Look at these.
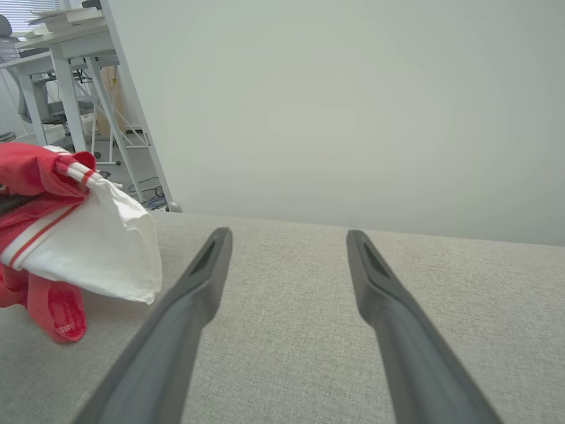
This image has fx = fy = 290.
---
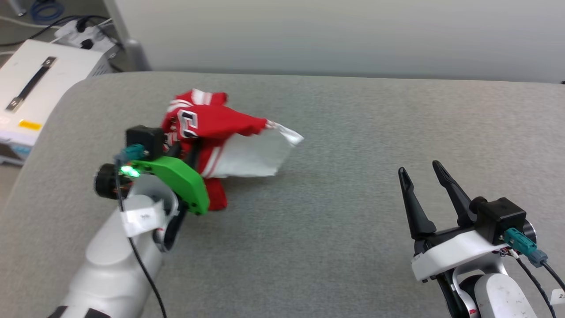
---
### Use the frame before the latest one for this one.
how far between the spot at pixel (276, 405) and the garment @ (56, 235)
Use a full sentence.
Between the spot at pixel (276, 405) and the garment @ (56, 235), the distance is 0.236 meters.

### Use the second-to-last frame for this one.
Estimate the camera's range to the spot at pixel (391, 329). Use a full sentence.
The depth of the spot at pixel (391, 329) is 0.072 meters.

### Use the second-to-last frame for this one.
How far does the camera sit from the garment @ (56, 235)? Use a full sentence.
The image puts the garment @ (56, 235) at a depth of 0.250 meters.

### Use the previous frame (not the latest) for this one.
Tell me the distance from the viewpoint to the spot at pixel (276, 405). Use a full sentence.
From the lens, the spot at pixel (276, 405) is about 0.218 meters away.

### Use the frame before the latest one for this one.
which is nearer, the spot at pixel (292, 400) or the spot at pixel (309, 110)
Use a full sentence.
Measured from the camera, the closer of the spot at pixel (292, 400) and the spot at pixel (309, 110) is the spot at pixel (292, 400).

